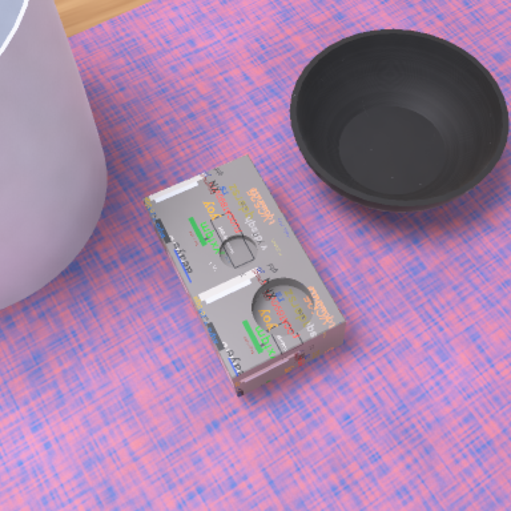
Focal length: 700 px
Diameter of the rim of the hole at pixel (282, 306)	26 millimetres
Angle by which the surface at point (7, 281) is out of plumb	5 degrees
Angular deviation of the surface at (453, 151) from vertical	56 degrees
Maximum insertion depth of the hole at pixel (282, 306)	8 millimetres
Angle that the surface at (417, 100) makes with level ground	35 degrees
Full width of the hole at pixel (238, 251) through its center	17 millimetres
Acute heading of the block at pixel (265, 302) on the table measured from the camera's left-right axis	64 degrees
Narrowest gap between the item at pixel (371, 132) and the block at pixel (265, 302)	22 millimetres
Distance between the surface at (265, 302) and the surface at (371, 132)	117 millimetres
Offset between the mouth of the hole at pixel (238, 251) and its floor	4 millimetres
